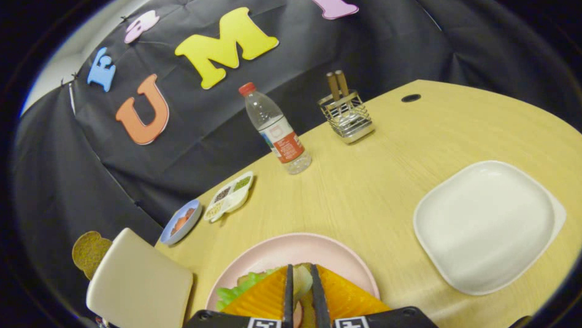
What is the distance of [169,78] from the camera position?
0.658 m

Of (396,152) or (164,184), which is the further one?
(164,184)

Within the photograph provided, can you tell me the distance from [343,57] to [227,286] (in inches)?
33.35

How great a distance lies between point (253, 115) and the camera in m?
0.372

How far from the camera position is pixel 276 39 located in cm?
61.9

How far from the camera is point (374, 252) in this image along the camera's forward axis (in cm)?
16.3

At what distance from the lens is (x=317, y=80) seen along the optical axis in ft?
2.263

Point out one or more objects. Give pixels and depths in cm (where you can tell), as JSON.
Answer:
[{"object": "slice", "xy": [89, 252]}, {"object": "pink plate", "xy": [338, 255], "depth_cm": 16.7}, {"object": "toaster", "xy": [139, 289]}]

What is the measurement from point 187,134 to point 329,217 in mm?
741

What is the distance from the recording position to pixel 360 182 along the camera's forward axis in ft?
0.931

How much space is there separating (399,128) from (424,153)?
12.3 centimetres

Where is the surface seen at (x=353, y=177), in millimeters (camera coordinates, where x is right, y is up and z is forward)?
(99, -24, 304)

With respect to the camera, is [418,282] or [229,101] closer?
[418,282]

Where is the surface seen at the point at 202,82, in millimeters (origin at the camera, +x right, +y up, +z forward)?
(-367, 384, 682)

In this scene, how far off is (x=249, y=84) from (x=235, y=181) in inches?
13.52

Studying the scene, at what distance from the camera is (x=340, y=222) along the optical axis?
9.18 inches

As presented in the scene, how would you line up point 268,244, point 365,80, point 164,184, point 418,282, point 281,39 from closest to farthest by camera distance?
point 418,282
point 268,244
point 281,39
point 365,80
point 164,184

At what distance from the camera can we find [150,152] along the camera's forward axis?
0.760 meters
